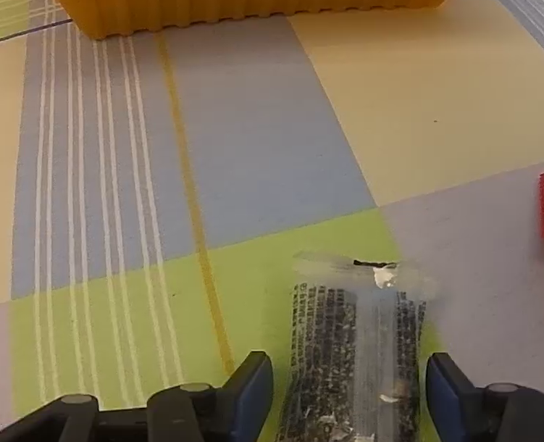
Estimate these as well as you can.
Depth reading at the surface at (233,26)?
(a) 80.6 cm
(b) 16.6 cm
(c) 47.6 cm
(d) 28.1 cm
d
Which has the lower depth value, the surface at (401,137) or the surface at (67,297)?
(a) the surface at (401,137)
(b) the surface at (67,297)
b
More than 20 cm between the camera and the surface at (502,3)?
(a) Yes
(b) No
a
Check which of the surface at (413,440) and the surface at (366,113) is farther from the camera.
(a) the surface at (413,440)
(b) the surface at (366,113)
b
Give the depth of the surface at (440,169) relative to the camera.
(a) 5.1 cm
(b) 47.2 cm
(c) 10.7 cm
(d) 22.5 cm
d
Between the surface at (401,137) and the surface at (366,113), how far is it?
(a) 2.1 cm
(b) 21.3 cm
(c) 9.8 cm
(d) 4.5 cm
a
What's the spatial distance between the surface at (233,26) and the surface at (413,440)?
(a) 73.0 cm
(b) 130.6 cm
(c) 22.8 cm
(d) 40.8 cm
c
How far apart, point to point, are the surface at (502,3) and the surface at (67,297)?
(a) 16.2 cm
(b) 58.2 cm
(c) 30.7 cm
c
